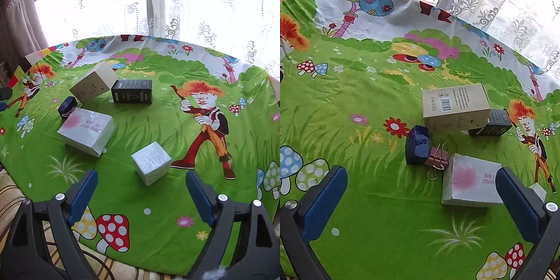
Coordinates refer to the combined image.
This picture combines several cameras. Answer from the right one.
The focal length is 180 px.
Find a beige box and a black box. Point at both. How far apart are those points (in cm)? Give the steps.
Beige box: pixel (456, 108), depth ≈ 24.5 cm
Black box: pixel (493, 123), depth ≈ 29.6 cm
Gap in the image plane ≈ 8.2 cm
Depth gap = 29.6 - 24.5 = 5.1 cm
Total distance = √(gap in the image plane² + depth gap²) = √(8.2² + 5.1²) = 9.7 cm
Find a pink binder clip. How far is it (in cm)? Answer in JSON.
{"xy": [438, 161], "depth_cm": 24.3}
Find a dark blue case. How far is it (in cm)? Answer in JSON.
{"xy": [418, 149], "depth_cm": 23.1}
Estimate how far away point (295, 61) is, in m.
0.268
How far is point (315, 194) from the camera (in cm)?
7.3
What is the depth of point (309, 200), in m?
0.067
